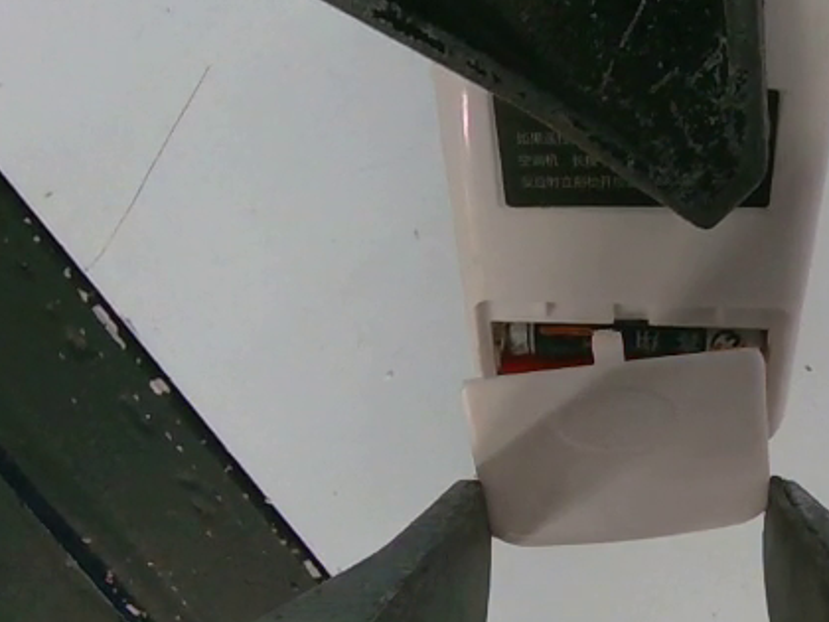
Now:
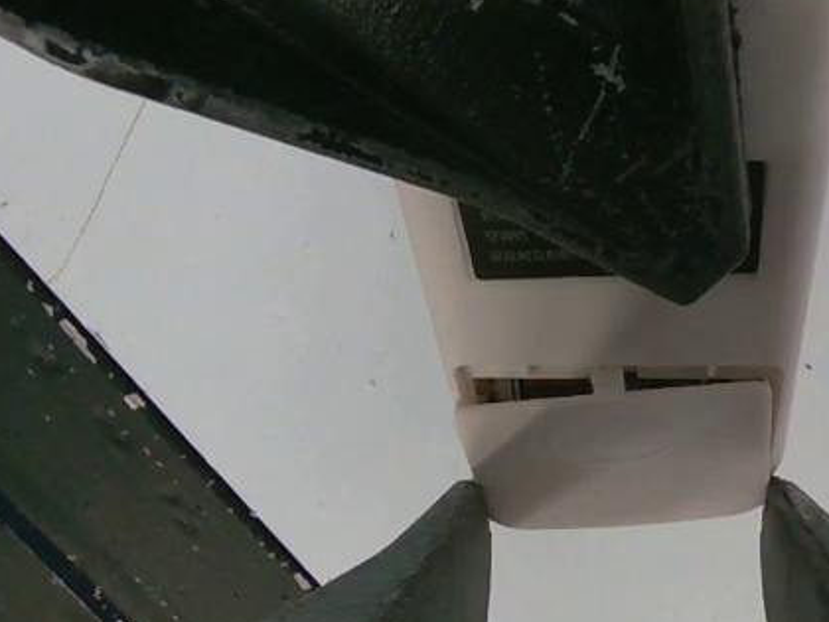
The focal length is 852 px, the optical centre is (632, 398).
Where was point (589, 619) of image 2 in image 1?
[592, 613]
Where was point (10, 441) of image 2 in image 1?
[36, 422]
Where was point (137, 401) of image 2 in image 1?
[161, 387]
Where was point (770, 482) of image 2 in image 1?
on the gripper
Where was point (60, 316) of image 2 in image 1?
[93, 303]
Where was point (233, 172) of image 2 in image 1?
[269, 170]
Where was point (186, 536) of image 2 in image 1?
[201, 521]
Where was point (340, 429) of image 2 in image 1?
[357, 419]
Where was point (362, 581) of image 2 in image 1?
on the gripper
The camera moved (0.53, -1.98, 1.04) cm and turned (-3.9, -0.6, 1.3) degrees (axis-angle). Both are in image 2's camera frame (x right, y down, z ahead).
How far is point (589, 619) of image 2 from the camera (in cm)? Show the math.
Match in image 1: (592, 613)
Lens distortion: small
With the camera's turn undone = (592, 613) rotated by (3.9, 0.6, -1.3) degrees = (606, 553)
Disparity in y = 553 - 619 = -66 px
Pixels from centre = 553 - 398 = 155 px
Depth = (focal length × move down - pixels from centre × move ahead) / disparity = (852 × (-1.98) - 155 × 1.04) / (-66) = (-1686.96 - 161.2) / (-66) = -1848.16 / (-66) = 28.0 cm
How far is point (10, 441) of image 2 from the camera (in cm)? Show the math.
Match in image 1: (36, 422)
Lens distortion: too large to triangulate
Depth by eye ≈ 26.3 cm
